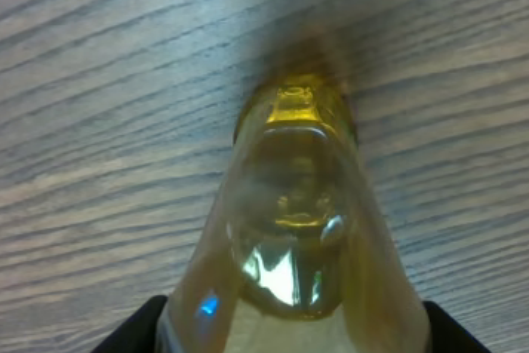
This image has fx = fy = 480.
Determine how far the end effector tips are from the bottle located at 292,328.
0.020 metres
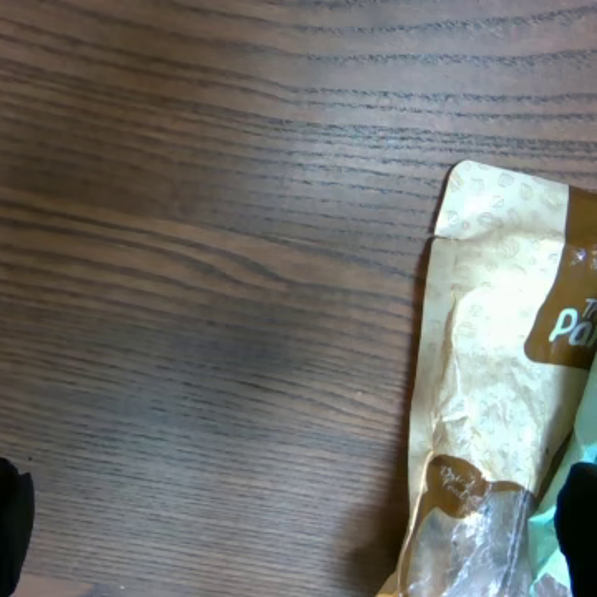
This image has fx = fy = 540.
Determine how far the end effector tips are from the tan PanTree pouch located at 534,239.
0.140 metres
